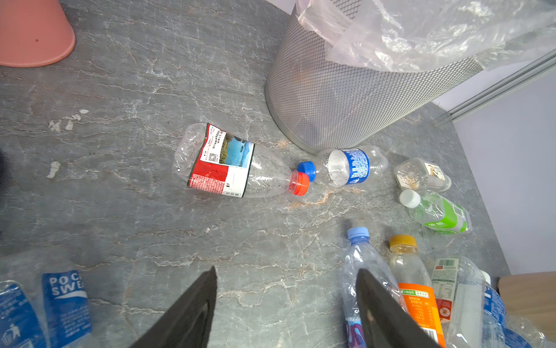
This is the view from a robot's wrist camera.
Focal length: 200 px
Operator: Estimate the position of the blue label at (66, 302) with respect to the gripper's fingertips: three numbers x, y, z in centimeters, camera axes x right, y down, z forward.
Robot: -15.7, 3.9, 4.9
Operator: The blue-capped bottle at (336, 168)'s position minus the fingertip position, in camera axes x right, y down, z forward, units of centimeters: what is it?
Robot: 8.8, -5.5, 21.3
